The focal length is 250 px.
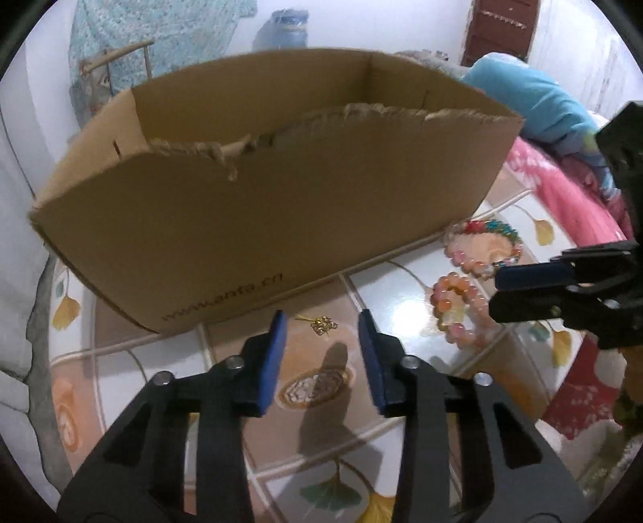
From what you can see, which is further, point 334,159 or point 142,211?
point 334,159

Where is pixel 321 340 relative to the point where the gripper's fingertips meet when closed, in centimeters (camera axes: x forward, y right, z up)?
(0.7, -0.1, -1.4)

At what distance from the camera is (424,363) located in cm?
7.5

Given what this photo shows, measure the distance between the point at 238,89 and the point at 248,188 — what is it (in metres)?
0.22

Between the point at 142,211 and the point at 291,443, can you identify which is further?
the point at 291,443

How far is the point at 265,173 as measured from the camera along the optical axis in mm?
77

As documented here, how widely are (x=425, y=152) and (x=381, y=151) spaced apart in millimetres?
30

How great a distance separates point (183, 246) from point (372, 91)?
31.1 cm

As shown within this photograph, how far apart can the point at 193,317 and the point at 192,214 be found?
7.9cm

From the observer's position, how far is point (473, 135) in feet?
0.37

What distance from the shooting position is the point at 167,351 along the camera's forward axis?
0.12 meters

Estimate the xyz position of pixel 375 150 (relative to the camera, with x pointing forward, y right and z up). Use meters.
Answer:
(0.091, 0.021, 0.042)

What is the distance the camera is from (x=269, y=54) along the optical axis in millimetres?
195

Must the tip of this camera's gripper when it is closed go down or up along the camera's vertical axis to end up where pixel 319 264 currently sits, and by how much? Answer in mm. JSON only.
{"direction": "up", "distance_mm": 30}

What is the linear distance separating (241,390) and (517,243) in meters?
0.26

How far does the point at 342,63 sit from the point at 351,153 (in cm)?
24.9

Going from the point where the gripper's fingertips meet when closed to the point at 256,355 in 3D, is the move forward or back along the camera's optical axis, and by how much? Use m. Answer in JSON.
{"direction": "back", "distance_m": 0.048}

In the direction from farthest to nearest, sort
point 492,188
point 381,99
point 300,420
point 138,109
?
point 381,99
point 492,188
point 138,109
point 300,420

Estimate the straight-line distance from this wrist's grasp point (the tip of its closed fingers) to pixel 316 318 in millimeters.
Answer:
16

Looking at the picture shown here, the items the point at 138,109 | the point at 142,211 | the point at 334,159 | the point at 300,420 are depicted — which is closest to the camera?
the point at 142,211

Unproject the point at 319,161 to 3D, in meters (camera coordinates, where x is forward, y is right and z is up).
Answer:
(0.084, -0.002, 0.034)

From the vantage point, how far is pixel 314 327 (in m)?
0.14

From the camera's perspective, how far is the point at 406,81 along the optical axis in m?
0.22

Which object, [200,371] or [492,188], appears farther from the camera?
[492,188]

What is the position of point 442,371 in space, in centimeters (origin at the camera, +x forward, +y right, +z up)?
(12.7, 7.2, -7.0)

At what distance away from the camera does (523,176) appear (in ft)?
0.94

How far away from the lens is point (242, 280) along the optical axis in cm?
12.1
